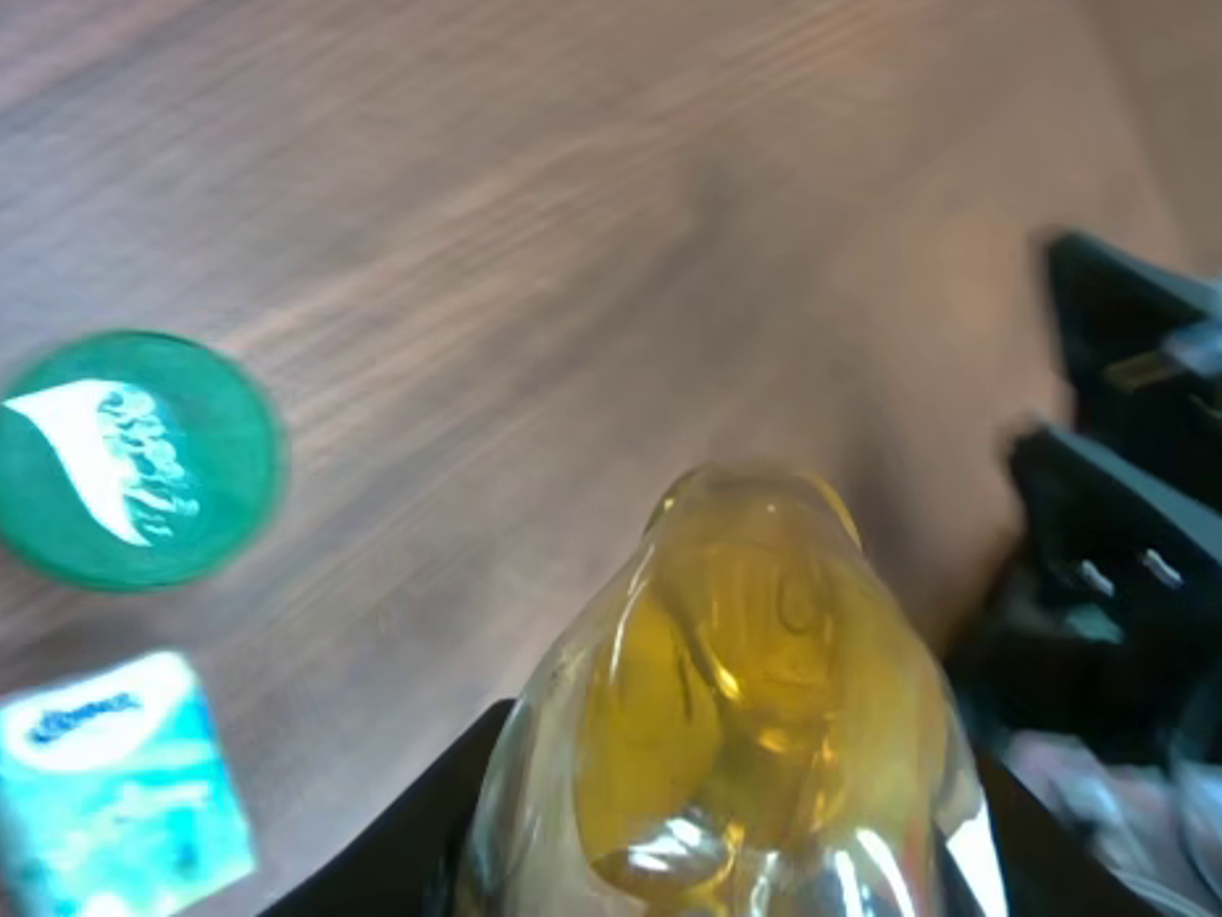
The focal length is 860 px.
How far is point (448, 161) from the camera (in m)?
0.36
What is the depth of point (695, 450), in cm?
42.6
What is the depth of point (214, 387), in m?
0.22
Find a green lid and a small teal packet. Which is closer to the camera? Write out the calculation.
Green lid: pixel (130, 453), depth ~ 20.9 cm
Small teal packet: pixel (101, 797), depth ~ 24.1 cm
Compare the depths: 20.9 < 24.1
Closer: green lid
